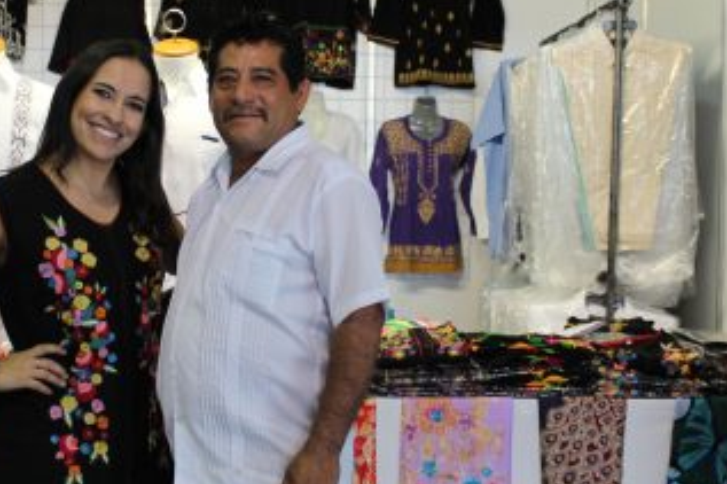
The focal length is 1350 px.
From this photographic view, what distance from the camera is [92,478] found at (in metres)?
2.17

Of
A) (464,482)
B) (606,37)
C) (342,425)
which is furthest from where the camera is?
(606,37)

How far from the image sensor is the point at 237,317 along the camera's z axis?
206 cm

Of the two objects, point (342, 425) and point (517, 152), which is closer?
point (342, 425)

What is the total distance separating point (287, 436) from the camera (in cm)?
208

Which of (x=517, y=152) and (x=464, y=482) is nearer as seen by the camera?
(x=464, y=482)

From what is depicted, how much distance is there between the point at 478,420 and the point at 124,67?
1270mm

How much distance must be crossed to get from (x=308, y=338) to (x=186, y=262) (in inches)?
9.2

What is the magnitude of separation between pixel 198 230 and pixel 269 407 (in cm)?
32

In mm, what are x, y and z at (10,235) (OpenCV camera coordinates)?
(-572, -11, 2160)

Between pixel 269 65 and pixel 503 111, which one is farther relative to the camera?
pixel 503 111

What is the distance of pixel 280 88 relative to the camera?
214 centimetres

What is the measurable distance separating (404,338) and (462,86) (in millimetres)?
1621

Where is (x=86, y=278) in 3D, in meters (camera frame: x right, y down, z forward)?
(-0.45, 0.06, 2.17)

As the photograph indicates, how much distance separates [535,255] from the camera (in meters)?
4.40

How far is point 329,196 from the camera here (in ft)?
6.73

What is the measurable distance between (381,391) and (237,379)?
105 cm

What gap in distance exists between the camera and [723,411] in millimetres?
3084

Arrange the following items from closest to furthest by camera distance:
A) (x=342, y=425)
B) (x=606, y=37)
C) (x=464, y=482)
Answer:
(x=342, y=425) → (x=464, y=482) → (x=606, y=37)

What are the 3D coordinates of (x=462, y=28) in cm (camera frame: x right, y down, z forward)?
(33, -71, 456)

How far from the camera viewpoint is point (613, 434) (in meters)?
3.08

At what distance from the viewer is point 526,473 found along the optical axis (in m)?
3.08

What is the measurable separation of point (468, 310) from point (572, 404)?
5.15 feet
